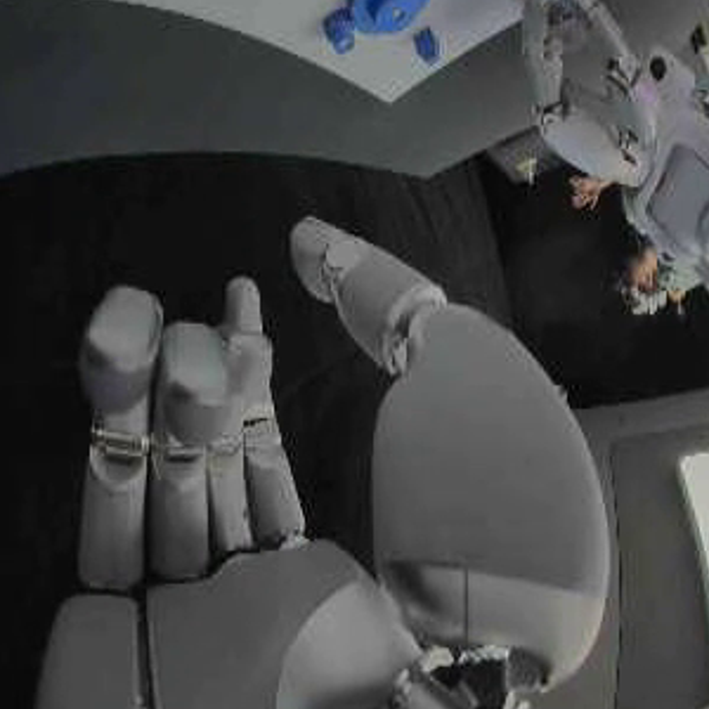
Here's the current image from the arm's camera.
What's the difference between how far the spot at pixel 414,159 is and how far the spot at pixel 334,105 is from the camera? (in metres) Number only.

0.301

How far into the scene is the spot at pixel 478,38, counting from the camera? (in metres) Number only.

0.254

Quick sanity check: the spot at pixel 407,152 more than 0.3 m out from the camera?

yes

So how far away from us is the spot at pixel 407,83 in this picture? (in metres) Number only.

0.310

